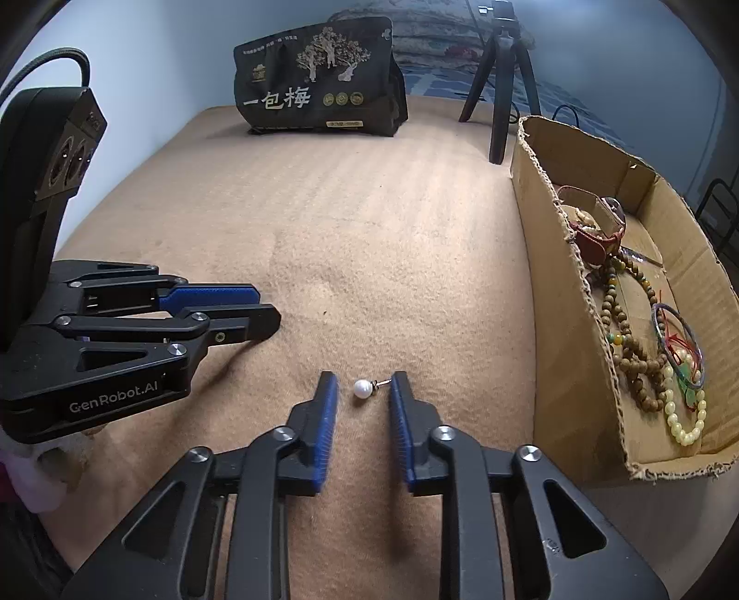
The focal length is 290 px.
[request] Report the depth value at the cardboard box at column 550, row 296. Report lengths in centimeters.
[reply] 10.7 centimeters.
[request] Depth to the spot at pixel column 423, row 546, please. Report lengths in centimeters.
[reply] 8.2 centimeters.
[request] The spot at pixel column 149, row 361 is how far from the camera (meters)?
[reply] 0.069 meters.
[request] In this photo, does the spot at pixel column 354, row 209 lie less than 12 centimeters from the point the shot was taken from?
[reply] No.
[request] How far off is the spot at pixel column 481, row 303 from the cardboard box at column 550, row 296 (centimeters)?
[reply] 4.1 centimeters.
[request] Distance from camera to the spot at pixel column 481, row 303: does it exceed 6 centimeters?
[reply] Yes.
